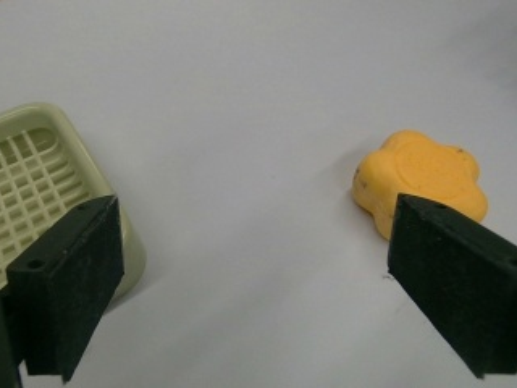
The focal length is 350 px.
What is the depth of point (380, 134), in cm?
23.9
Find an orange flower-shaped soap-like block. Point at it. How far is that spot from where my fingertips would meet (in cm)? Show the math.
Where the fingertips would meet: pixel (249, 217), depth ≈ 11.4 cm
Orange flower-shaped soap-like block: pixel (425, 168), depth ≈ 18.0 cm
Ahead = object depth - fingertip depth = 18.0 - 11.4 = 6.6 cm
Right of the fingertips ≈ 9.7 cm
Down from the fingertips ≈ -2.1 cm
Total distance = √(ahead² + right² + down²) = √(6.6² + 9.7² + (-2.1)²) = 11.9 cm
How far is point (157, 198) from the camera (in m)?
0.21
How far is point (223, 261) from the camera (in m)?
0.18
